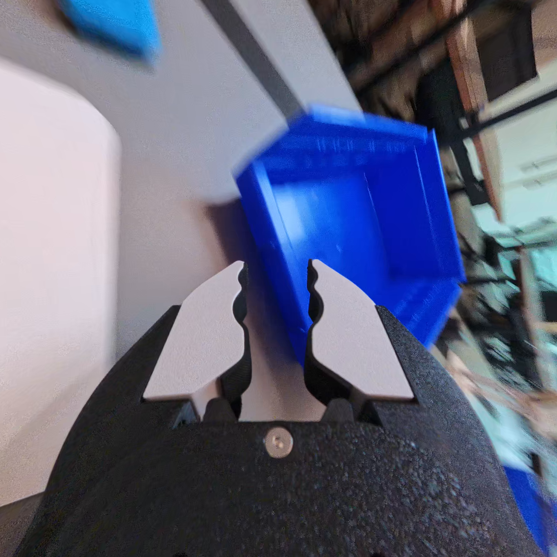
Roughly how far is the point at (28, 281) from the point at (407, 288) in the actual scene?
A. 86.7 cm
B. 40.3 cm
B
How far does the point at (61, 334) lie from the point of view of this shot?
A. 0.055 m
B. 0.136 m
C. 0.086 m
B
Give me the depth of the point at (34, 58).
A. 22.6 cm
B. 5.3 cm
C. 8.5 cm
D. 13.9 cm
D
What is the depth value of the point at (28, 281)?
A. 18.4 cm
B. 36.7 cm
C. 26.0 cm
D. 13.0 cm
D
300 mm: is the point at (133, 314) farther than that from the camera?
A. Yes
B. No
B
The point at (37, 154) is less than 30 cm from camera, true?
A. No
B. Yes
B
